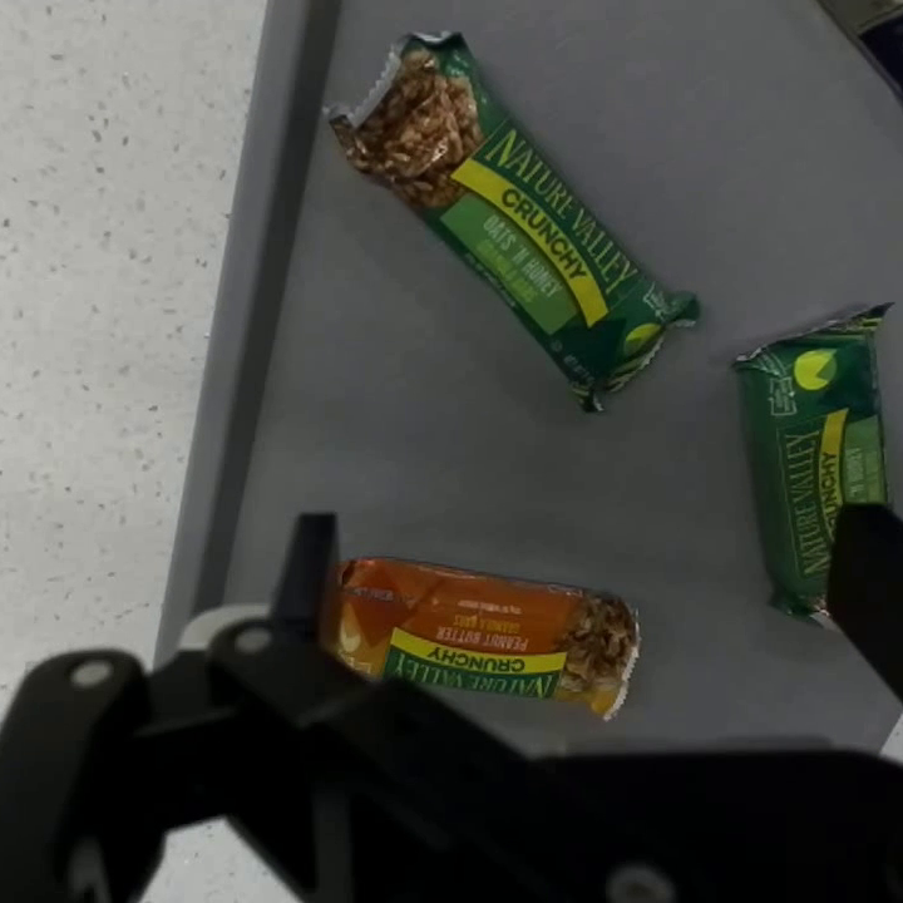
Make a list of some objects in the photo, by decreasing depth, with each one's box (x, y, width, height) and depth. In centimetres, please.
- nut bar: [322, 558, 316, 159]; 32.9 cm
- green granola bar: [735, 305, 154, 315]; 31.3 cm
- nut bar: [329, 34, 368, 377]; 26.4 cm

